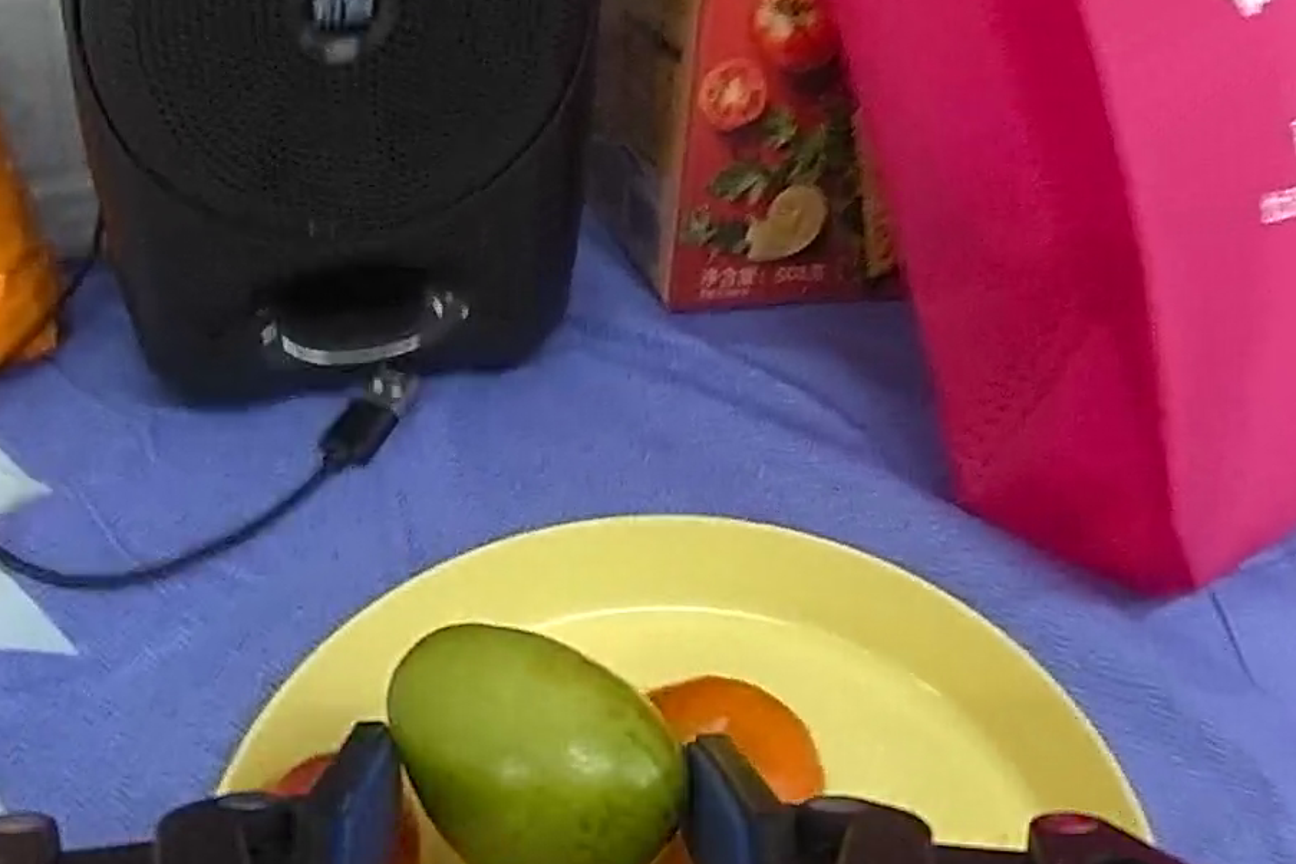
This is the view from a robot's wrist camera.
[INFO] the green mango @ [544, 768] measured width: 4 cm
[INFO] closer to camera (the tomato box vs the yellow plate): The yellow plate
[INFO] the green mango @ [544, 768] camera range: 14 cm
